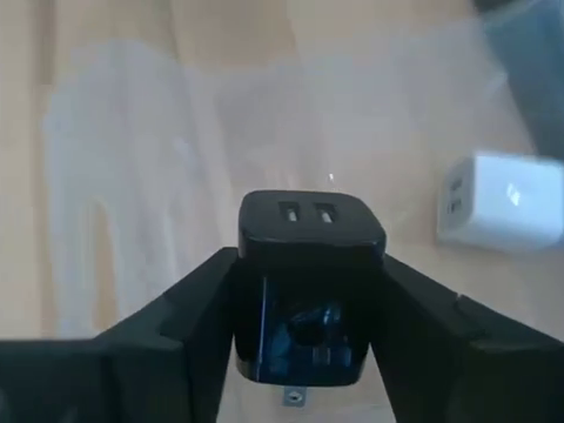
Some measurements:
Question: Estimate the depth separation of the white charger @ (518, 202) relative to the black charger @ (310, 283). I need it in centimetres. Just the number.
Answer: 5.9

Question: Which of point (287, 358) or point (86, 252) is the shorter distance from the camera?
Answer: point (287, 358)

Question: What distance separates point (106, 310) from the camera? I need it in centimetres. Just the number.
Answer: 16.3

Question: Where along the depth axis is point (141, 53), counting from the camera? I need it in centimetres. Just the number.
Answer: 20.0

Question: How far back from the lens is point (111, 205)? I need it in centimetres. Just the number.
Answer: 17.6

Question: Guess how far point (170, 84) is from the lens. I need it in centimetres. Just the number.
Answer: 19.6

